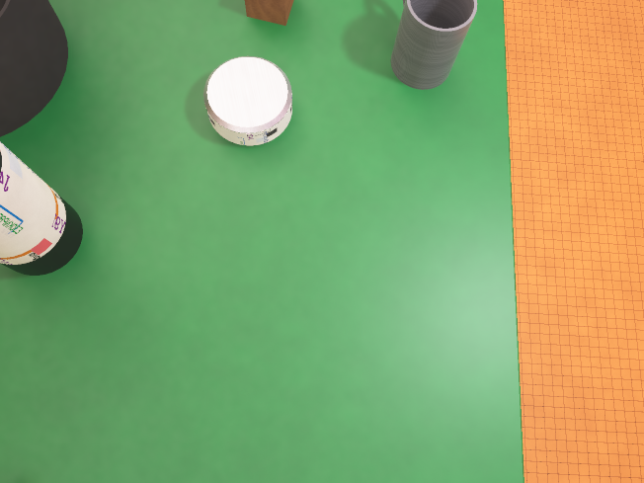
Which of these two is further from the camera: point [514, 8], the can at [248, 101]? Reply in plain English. Point [514, 8], I'd say.
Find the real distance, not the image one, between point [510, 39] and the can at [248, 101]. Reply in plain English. About 1.163 meters.
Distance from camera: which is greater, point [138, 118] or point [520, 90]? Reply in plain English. Point [520, 90], by depth.
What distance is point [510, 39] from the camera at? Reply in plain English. That's 1.475 meters.
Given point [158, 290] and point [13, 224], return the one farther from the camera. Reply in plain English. Point [158, 290], I'd say.
